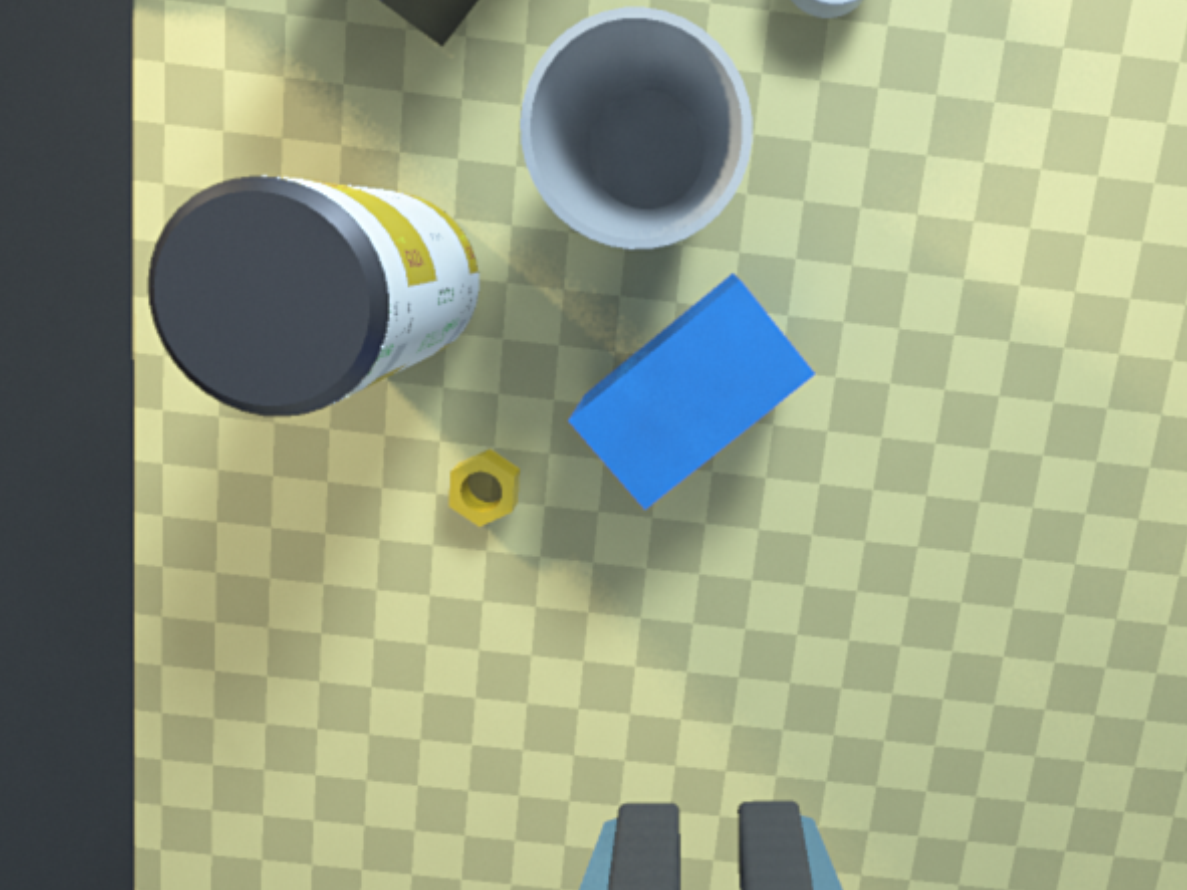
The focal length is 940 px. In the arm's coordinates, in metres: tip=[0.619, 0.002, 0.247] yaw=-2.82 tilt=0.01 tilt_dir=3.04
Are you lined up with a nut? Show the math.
Nut: at (468, 501)
Where the gripper would land: (694, 433)
Error right in the image ≈ -0.093 m
Error up in the image ≈ -0.036 m
Image right, in the arm's axes = (cos(yaw), sin(yaw)) = (cos(-2.82), sin(-2.82)) = (-0.949, -0.316)
Image up, in the arm's axes = (-sin(yaw), cos(yaw)) = (0.316, -0.949)
Move = error right × image right + error up × image up = -0.093 × (-0.949, -0.316) + (-0.036) × (0.316, -0.949) = (0.077, 0.064) m
Goal = tip + move = (0.619, 0.002) + (0.077, 0.064) = (0.696, 0.066) m
Distance to move = √(0.077² + 0.064²) = 0.100 m
Lined up (within 0.02 m)? 0.100 ≥ 0.02, so no
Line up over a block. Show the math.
Block: at (689, 390)
Where the gripper would land: (694, 433)
Error right in the image ≈ -0.001 m
Error up in the image ≈ 0.015 m
Image right, in the arm's axes = (cos(yaw), sin(yaw)) = (cos(-2.82), sin(-2.82)) = (-0.949, -0.316)
Image up, in the arm's axes = (-sin(yaw), cos(yaw)) = (0.316, -0.949)
Move = error right × image right + error up × image up = -0.001 × (-0.949, -0.316) + 0.015 × (0.316, -0.949) = (0.006, -0.014) m
Goal = tip + move = (0.619, 0.002) + (0.006, -0.014) = (0.625, -0.012) m
Distance to move = √(0.006² + (-0.014)²) = 0.015 m
Lined up before the move (within 0.02 m)? 0.015 < 0.02, so yes
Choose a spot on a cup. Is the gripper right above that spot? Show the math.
Cup: at (635, 127)
Where the gripper would land: (694, 433)
Error right in the image ≈ -0.021 m
Error up in the image ≈ 0.109 m
Image right, in the arm's axes = (cos(yaw), sin(yaw)) = (cos(-2.82), sin(-2.82)) = (-0.949, -0.316)
Image up, in the arm's axes = (-sin(yaw), cos(yaw)) = (0.316, -0.949)
Move = error right × image right + error up × image up = -0.021 × (-0.949, -0.316) + 0.109 × (0.316, -0.949) = (0.054, -0.097) m
Goal = tip + move = (0.619, 0.002) + (0.054, -0.097) = (0.673, -0.095) m
Distance to move = √(0.054² + (-0.097)²) = 0.111 m
Lined up (within 0.02 m)? 0.111 ≥ 0.02, so no
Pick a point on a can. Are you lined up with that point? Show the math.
Can: at (306, 290)
Where the gripper would land: (694, 433)
Error right in the image ≈ -0.105 m
Error up in the image ≈ 0.056 m
Image right, in the arm's axes = (cos(yaw), sin(yaw)) = (cos(-2.82), sin(-2.82)) = (-0.949, -0.316)
Image up, in the arm's axes = (-sin(yaw), cos(yaw)) = (0.316, -0.949)
Move = error right × image right + error up × image up = -0.105 × (-0.949, -0.316) + 0.056 × (0.316, -0.949) = (0.117, -0.020) m
Goal = tip + move = (0.619, 0.002) + (0.117, -0.020) = (0.736, -0.018) m
Distance to move = √(0.117² + (-0.020)²) = 0.119 m
Lined up (within 0.02 m)? 0.119 ≥ 0.02, so no
